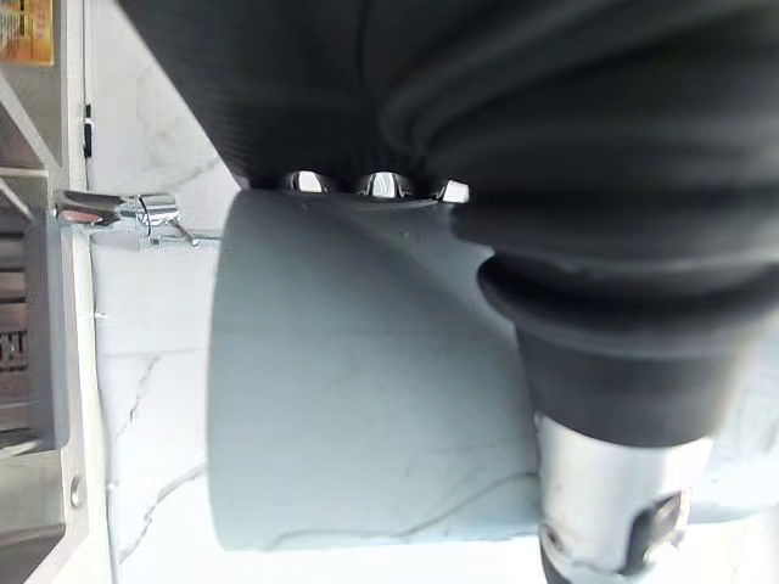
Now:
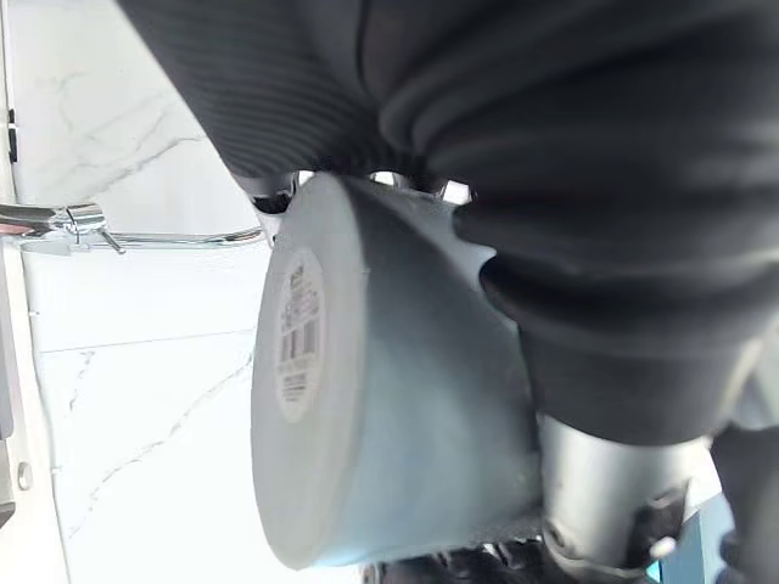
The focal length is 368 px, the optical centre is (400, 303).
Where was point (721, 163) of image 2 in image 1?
on the gripper
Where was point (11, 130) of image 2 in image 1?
[87, 125]
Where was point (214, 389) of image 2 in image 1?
hidden
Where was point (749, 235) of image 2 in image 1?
on the gripper
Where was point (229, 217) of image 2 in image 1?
hidden
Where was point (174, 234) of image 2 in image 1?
hidden
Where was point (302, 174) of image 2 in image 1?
on the gripper
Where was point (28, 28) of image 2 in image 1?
[106, 23]
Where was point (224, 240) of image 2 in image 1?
hidden
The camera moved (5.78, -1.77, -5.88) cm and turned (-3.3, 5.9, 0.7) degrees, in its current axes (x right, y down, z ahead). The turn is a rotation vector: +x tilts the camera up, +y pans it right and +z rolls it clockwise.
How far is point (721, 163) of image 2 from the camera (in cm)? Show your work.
Match in image 1: it moves with the camera, so can't triangulate
Depth: about 4.4 cm
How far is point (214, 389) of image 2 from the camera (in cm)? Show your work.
Match in image 1: hidden, so can't triangulate
Depth: about 54.8 cm
